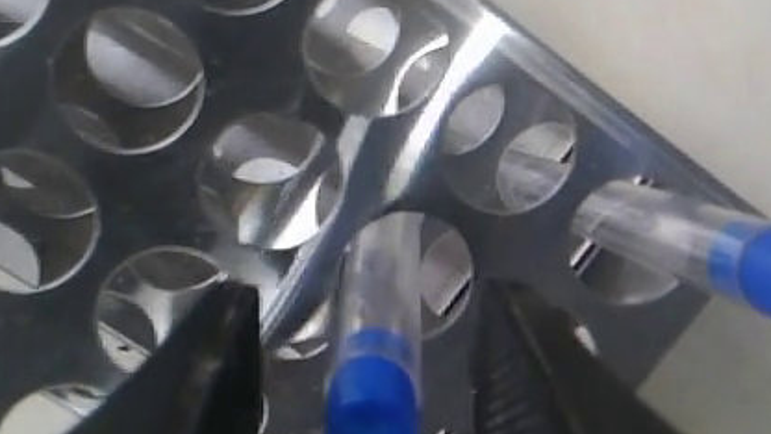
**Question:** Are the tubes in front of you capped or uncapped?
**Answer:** Capped

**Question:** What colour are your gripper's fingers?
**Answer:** Black

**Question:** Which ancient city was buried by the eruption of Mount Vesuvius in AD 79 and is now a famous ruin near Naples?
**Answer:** The city was Pompeii.

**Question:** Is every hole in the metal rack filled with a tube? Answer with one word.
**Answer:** No

**Question:** How far is the blue-capped tube at [377, 392] from where the fingertips are in metres? Digits only.
**Answer:** 0.012

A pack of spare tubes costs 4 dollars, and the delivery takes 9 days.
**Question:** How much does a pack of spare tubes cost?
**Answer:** 4 dollars

